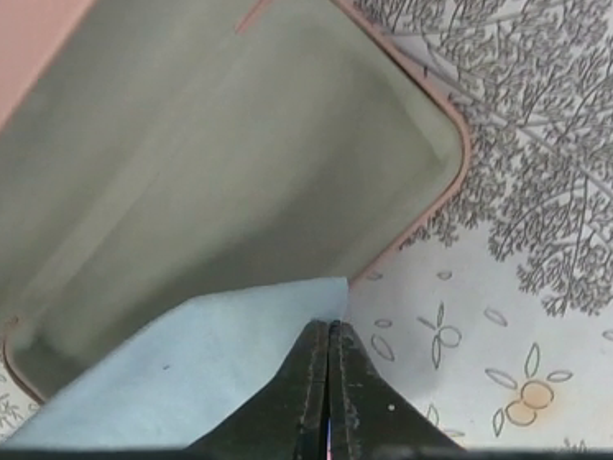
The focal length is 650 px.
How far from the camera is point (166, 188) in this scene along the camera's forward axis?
0.201 metres

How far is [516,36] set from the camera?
165 millimetres

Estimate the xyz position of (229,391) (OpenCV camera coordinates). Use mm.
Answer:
(-19, 40, 160)

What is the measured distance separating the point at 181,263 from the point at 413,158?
0.081 metres

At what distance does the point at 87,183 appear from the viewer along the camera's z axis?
0.181 metres

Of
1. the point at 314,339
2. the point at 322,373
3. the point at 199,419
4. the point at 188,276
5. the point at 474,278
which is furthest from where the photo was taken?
the point at 188,276

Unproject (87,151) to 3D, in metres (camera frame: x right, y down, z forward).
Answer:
(-0.056, -0.020, 0.167)

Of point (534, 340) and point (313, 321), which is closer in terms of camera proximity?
point (313, 321)

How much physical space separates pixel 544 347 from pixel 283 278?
0.081 meters

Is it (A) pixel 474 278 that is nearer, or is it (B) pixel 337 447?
(B) pixel 337 447

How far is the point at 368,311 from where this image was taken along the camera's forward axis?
19.6 cm

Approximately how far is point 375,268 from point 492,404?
0.056 metres

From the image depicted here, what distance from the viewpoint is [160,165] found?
0.198 metres

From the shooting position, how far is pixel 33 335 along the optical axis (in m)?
0.223

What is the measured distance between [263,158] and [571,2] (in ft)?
0.302

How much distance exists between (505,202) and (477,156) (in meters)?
0.015

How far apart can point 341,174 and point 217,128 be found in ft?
0.128

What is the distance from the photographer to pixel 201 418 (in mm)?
164

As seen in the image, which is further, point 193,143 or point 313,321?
point 193,143

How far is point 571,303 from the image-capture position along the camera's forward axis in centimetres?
17.9

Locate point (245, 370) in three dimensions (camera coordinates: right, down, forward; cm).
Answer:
(-1.5, 3.5, 15.8)

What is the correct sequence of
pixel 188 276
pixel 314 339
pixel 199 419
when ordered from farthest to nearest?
pixel 188 276 > pixel 199 419 > pixel 314 339

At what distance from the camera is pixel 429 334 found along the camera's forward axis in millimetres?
192
